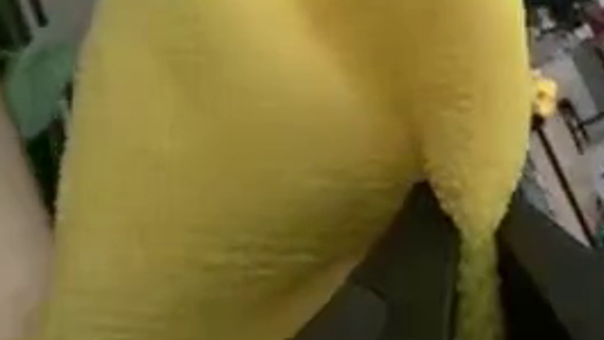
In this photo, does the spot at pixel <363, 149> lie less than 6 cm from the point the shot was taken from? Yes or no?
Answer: no
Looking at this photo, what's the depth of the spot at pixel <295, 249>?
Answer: About 10 cm.
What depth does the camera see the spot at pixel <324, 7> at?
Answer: About 10 cm.
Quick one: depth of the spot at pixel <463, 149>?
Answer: 9 cm, roughly.
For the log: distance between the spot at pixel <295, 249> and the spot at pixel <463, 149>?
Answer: Roughly 3 cm in a straight line.
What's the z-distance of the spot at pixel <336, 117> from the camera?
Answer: That's 10 cm.
